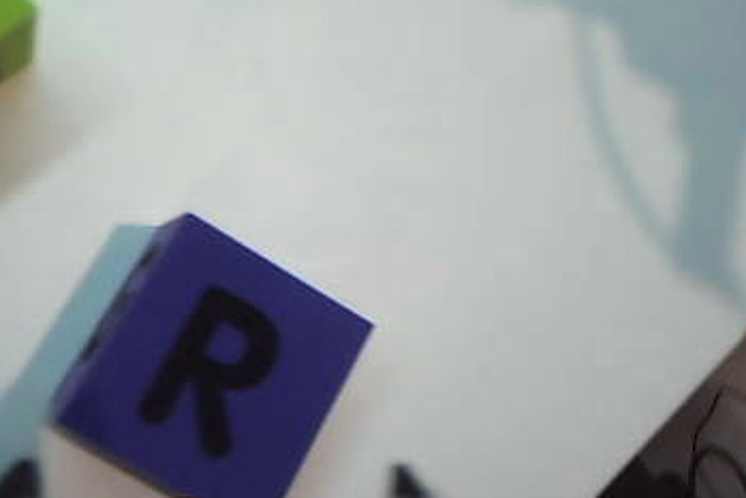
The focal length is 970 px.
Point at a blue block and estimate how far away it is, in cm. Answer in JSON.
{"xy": [210, 375], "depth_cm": 20.5}
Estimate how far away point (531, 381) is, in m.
0.279
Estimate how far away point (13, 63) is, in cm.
24.1
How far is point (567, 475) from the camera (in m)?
0.276
